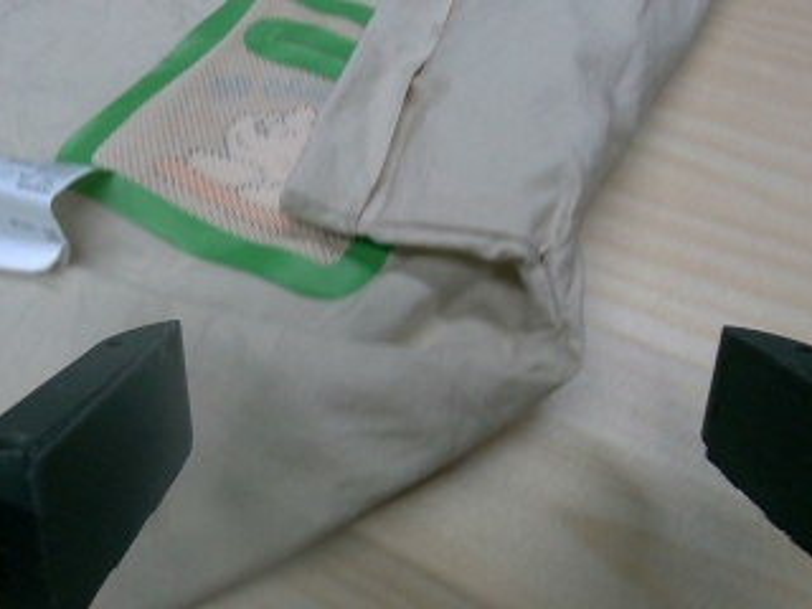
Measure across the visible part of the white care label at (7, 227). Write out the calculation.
Actual size ≈ 2.5 cm
Endpoints: (3, 271), (15, 160)
Size in the image = √((15 - 3)² + (271 - 160)²) = 112 px
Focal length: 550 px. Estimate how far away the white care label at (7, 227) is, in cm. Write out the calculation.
Depth = focal length × actual size / size in the image = 550 × 2.5 / 112 = 12.3 cm
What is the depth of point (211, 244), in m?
0.13
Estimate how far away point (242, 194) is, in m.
0.14
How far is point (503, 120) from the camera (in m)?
0.12
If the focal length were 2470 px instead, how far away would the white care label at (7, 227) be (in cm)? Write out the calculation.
Depth = focal length × actual size / size in the image = 2470 × 2.5 / 112 = 55.1 cm
